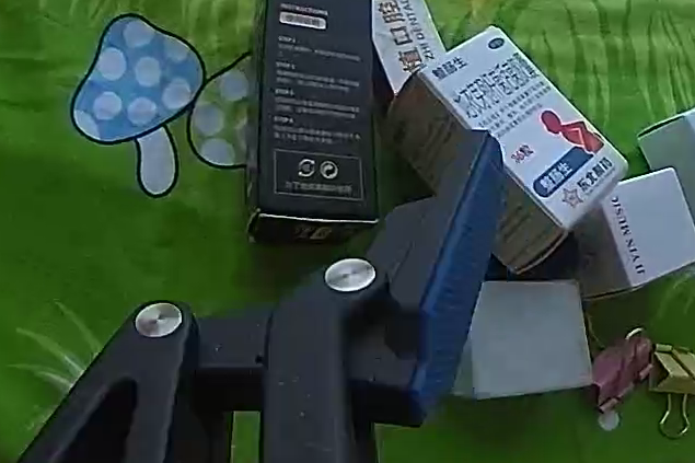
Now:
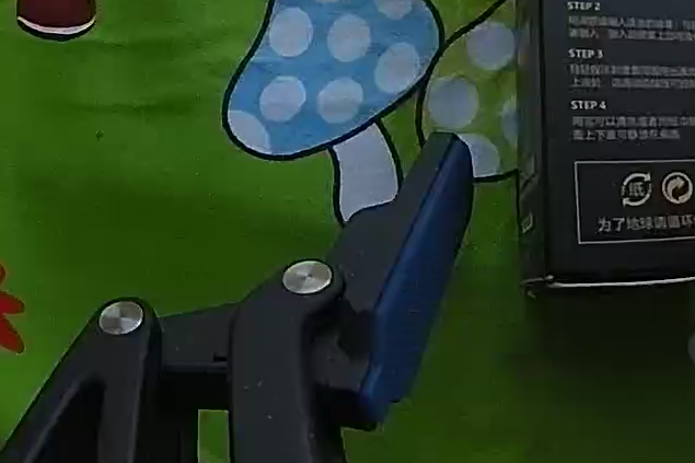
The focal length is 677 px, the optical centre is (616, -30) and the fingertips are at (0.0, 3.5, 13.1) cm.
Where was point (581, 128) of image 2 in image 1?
[278, 132]
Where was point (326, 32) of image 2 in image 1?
[134, 66]
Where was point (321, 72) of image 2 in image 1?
[130, 92]
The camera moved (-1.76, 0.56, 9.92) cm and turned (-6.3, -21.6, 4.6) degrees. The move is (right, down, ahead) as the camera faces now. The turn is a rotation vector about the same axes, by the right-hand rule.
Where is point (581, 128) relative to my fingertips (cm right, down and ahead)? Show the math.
Match in image 1: (278, 132)
Lens distortion: too large to triangulate
Depth by eye ≈ 10.8 cm
Right of the camera = (x − centre x) × depth / focal length = (581 − 616) × 10.8 / 677 = -0.6 cm
Down from the camera = (y − centre y) × depth / focal length = (128 − (-30)) × 10.8 / 677 = 2.5 cm
From the fingertips = (right, down, depth) − fingertips = (-0.6, 2.5, 10.8) − (0.0, 3.5, 13.1) = (-0.6, -1.0, -2.3) cm
If I closed now, would that point be between the fingertips? maybe
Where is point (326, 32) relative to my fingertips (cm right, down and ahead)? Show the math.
Match in image 1: (134, 66)
Lens distortion: too large to triangulate
Depth by eye ≈ 14.6 cm
Right of the camera ≈ -6.7 cm
Down from the camera ≈ 1.4 cm
From the fingertips = (right, down, depth) − fingertips = (-6.7, 1.4, 14.6) − (0.0, 3.5, 13.1) = (-6.7, -2.1, 1.5) cm
If I closed now, would that point be between the fingertips? no
